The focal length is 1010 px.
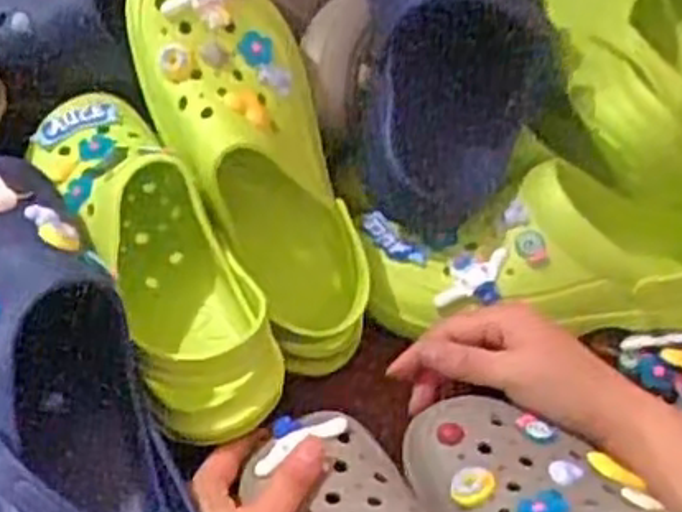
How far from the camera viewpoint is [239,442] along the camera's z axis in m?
0.574

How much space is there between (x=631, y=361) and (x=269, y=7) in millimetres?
348

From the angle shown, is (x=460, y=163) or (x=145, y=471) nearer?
(x=145, y=471)

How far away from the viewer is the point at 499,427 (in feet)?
1.918

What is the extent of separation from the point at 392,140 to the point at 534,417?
26.0 centimetres

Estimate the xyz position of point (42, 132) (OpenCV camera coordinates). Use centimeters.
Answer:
(-21.3, -8.8, 70.0)

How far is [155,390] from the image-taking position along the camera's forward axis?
0.554 m

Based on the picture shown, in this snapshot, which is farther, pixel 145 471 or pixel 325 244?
pixel 325 244

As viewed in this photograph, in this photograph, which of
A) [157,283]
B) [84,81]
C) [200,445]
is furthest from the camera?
[84,81]

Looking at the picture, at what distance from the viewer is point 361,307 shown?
0.678 metres

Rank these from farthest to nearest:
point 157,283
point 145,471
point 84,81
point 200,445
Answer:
point 84,81 > point 157,283 > point 200,445 > point 145,471

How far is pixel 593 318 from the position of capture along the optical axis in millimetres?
711

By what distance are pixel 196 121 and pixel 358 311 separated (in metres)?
0.165

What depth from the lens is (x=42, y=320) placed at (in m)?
0.504

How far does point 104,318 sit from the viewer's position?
1.744 ft

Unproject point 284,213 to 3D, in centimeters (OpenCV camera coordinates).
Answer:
(-3.8, -2.8, 66.0)

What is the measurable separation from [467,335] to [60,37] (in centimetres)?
37.3

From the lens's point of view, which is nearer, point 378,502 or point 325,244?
point 378,502

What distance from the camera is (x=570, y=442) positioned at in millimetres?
576

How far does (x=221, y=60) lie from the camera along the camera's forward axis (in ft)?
2.211

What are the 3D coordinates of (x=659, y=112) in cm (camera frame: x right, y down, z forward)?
(20.7, -9.4, 69.9)

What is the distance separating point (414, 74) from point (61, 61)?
26.4 centimetres

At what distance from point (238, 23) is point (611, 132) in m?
0.258
